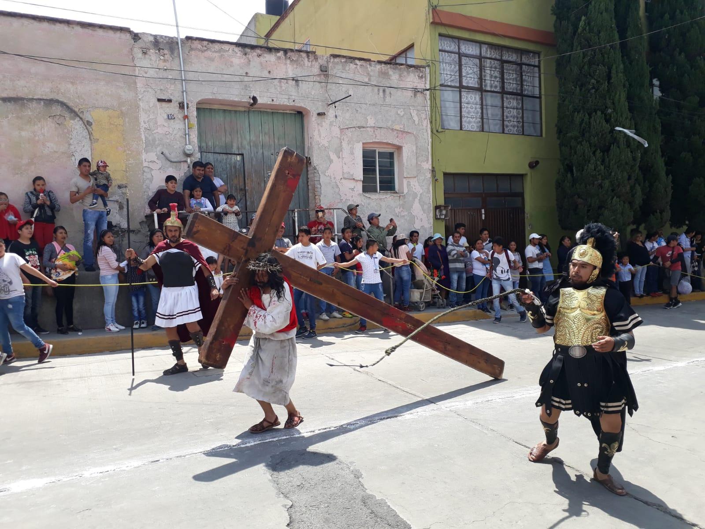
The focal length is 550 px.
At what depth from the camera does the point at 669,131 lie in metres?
16.9

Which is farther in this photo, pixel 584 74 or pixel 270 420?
pixel 584 74

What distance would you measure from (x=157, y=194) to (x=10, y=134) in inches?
110

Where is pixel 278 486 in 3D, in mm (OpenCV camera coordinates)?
(-501, 1500, 3725)

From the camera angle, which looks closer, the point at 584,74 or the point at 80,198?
the point at 80,198

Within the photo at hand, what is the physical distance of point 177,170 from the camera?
11516mm

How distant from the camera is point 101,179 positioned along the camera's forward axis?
1020cm

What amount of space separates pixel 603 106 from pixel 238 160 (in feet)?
31.9

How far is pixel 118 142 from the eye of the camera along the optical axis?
11047mm

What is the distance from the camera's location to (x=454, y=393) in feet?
19.5

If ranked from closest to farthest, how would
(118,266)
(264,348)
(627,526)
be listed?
1. (627,526)
2. (264,348)
3. (118,266)

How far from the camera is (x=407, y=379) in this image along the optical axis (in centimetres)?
661

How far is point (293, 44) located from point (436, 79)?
8.67 meters

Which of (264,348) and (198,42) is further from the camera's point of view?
(198,42)

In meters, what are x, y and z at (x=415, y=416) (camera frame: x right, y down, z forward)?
(0.60, 1.43, 5.20)

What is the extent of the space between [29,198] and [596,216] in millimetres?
13270

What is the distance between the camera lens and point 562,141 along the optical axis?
51.0 feet

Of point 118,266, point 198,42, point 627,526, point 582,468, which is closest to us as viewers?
point 627,526

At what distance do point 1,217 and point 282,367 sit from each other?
717 centimetres

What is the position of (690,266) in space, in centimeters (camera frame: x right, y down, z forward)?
(987, 5, 1611)

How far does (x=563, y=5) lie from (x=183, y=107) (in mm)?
10807

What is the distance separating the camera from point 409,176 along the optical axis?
13.8 meters

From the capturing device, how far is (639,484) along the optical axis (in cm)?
384
